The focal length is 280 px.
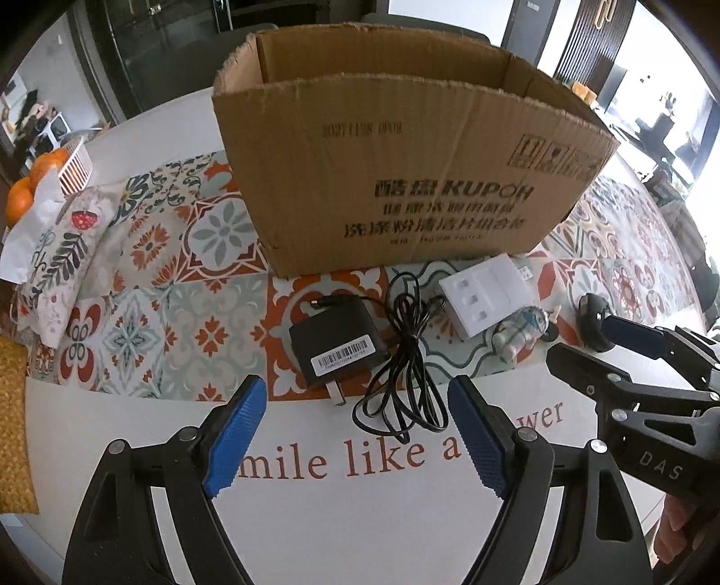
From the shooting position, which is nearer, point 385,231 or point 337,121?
point 337,121

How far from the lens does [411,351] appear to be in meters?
0.17

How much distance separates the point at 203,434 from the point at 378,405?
12.7 cm

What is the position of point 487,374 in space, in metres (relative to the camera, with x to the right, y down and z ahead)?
(0.098, 0.051, 0.188)

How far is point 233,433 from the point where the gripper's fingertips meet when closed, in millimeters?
66

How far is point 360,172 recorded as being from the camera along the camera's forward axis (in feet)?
0.40

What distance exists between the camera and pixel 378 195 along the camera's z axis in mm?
138

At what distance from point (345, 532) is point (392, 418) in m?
0.09

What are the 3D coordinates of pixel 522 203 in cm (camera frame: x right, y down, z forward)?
(11.1, -6.9, 15.3)

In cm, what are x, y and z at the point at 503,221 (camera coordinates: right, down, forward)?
(10.5, -6.0, 17.2)

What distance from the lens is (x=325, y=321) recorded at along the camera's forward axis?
0.557 ft

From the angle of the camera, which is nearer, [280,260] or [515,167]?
[515,167]

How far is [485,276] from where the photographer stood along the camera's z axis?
200 millimetres

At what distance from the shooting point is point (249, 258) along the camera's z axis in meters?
0.22

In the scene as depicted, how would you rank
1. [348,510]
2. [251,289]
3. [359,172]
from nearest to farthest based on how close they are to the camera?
[359,172] → [348,510] → [251,289]

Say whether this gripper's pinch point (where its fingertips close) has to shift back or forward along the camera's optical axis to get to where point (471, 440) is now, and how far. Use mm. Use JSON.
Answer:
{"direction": "back", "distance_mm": 44}

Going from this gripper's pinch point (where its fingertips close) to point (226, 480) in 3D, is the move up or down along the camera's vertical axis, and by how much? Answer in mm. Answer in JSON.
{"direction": "down", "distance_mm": 20}

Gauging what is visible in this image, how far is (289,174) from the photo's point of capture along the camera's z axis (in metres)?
0.12

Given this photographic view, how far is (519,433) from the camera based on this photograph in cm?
7.0

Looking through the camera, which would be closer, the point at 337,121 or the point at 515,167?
the point at 337,121

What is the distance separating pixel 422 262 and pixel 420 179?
0.323ft

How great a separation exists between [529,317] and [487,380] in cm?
5.7

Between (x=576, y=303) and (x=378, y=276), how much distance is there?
205mm

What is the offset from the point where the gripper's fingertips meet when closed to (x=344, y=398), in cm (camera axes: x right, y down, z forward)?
(-0.8, 2.3, 3.6)

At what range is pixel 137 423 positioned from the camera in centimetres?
15.9

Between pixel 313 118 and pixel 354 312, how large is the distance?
113 millimetres

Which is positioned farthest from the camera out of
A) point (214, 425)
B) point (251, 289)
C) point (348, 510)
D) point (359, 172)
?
point (251, 289)
